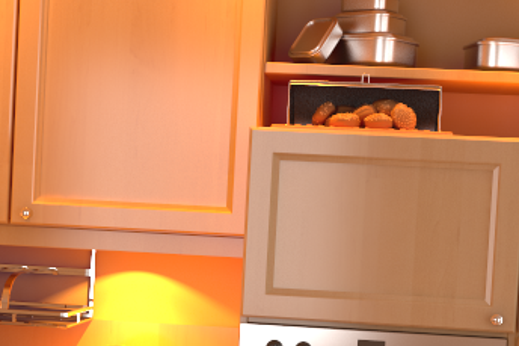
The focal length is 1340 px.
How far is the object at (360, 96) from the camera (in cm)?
308.4
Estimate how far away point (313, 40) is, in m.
3.220
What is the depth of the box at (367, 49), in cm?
333.3
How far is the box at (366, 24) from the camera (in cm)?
332.9
